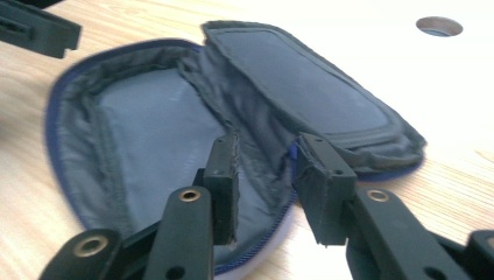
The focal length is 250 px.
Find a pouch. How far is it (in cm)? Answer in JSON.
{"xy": [160, 95], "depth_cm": 23.4}
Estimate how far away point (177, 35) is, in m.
0.324
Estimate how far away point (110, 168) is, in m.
0.182
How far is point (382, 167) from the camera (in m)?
0.147
